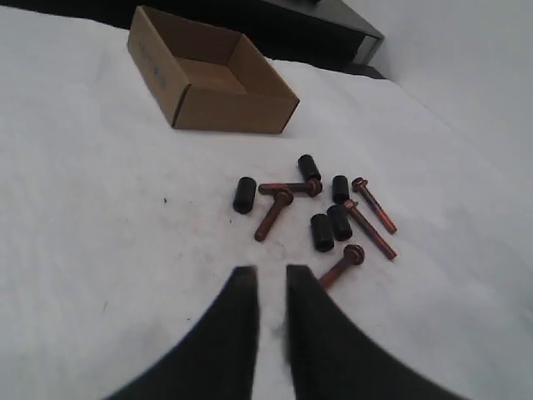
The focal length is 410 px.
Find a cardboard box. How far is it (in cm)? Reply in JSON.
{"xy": [210, 79], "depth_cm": 50.9}
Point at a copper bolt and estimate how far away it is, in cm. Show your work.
Location: (360, 183)
Edges: (355, 179), (396, 229)
Span in the image = √((396 − 355)² + (229 − 179)²) = 65 px
Real span ≈ 7.1 cm
Distance = focal length × real span ÷ span in the image = 410 × 7.1 ÷ 65 = 44.8 cm
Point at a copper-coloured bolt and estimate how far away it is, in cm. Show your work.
Location: (351, 206)
Edges: (346, 200), (391, 259)
Span in the image = √((391 − 346)² + (259 − 200)²) = 74 px
Real span ≈ 7.3 cm
Distance = focal length × real span ÷ span in the image = 410 × 7.3 ÷ 74 = 40.4 cm
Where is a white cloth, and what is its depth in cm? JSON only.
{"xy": [112, 270], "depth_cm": 26.3}
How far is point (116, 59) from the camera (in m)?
0.462
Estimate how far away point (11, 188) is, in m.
0.274
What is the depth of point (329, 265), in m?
0.363
